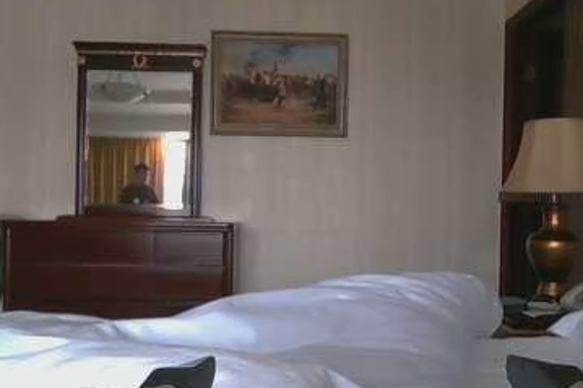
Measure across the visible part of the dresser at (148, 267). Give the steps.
Actual size ≈ 111.9 cm
Opposite edges: (5, 267), (233, 267)
Size in the image = 233 - 5 = 228 px
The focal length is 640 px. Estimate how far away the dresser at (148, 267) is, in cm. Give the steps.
Depth = focal length * actual size / size in the image = 640 * 111.9 / 228 = 314.1 cm
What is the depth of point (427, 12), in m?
3.736
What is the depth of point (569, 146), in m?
2.429
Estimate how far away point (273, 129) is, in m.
3.683
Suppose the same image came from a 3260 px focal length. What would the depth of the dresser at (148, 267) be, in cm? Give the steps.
Depth = focal length * actual size / size in the image = 3260 * 111.9 / 228 = 1600.0 cm
